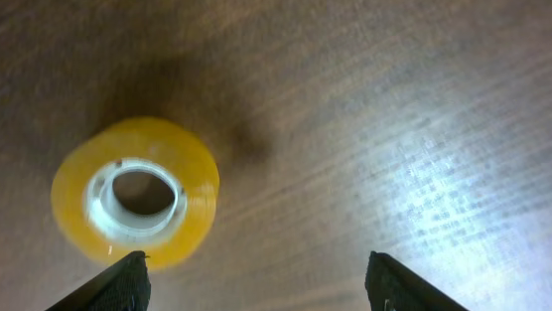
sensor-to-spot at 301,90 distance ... 12 centimetres
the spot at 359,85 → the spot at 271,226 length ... 7 centimetres
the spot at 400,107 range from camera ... 13 centimetres
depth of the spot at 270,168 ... 13 centimetres
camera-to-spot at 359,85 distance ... 12 centimetres
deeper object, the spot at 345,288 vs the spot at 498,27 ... The spot at 345,288
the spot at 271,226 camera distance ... 14 centimetres
